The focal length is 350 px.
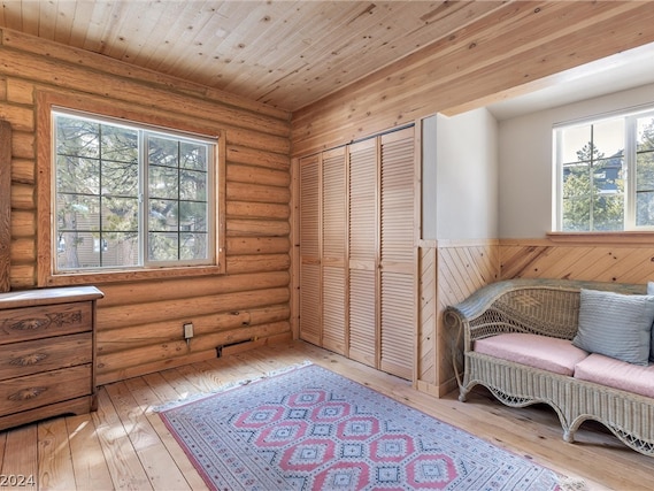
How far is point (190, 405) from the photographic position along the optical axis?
2.56 metres

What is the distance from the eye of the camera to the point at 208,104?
348 centimetres

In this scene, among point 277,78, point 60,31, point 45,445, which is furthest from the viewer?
point 277,78

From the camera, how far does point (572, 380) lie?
2.11 metres

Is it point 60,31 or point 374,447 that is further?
point 60,31

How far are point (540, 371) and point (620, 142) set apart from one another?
2.07m

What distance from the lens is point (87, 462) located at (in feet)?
6.31

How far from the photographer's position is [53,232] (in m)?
2.73

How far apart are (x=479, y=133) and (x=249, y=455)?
3.16 metres

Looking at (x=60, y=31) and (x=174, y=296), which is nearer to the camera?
(x=60, y=31)

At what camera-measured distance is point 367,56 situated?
113 inches

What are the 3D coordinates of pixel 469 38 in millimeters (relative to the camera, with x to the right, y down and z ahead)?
(1009, -1464, 2432)

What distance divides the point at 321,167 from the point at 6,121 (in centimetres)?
258

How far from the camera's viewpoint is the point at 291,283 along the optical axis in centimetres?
419

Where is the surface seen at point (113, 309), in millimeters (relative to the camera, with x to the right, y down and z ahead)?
(-1826, 551, 2973)

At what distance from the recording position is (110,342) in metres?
2.96

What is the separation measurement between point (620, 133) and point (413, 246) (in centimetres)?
195

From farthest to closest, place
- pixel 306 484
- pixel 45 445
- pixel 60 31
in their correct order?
pixel 60 31 → pixel 45 445 → pixel 306 484

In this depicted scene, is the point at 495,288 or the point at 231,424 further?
the point at 495,288

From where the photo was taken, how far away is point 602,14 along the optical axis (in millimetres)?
1877

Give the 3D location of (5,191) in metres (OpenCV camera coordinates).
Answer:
(-2.30, -0.39, 2.50)

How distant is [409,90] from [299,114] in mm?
1567

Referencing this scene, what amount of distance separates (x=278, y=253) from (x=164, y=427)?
2.18m
